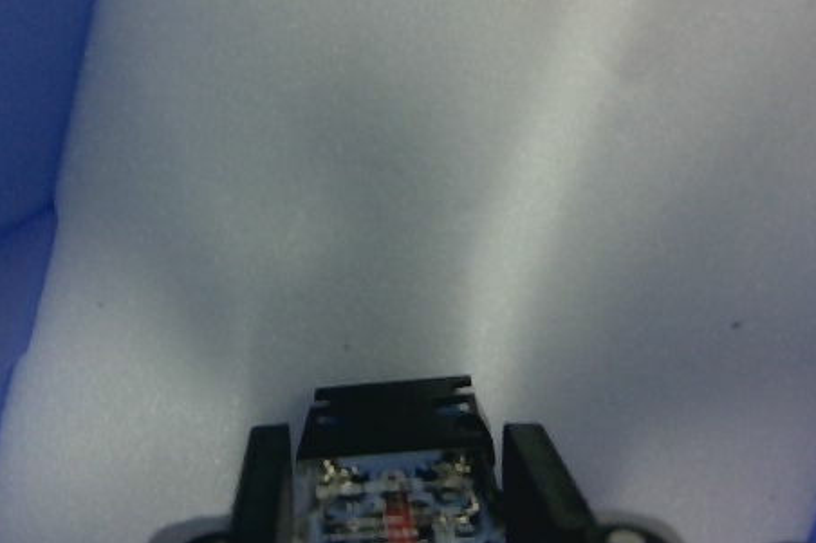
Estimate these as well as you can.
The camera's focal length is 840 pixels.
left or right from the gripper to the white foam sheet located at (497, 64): Right.
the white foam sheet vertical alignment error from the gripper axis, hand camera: Up: 8 cm.
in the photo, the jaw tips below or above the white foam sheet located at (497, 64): Below.
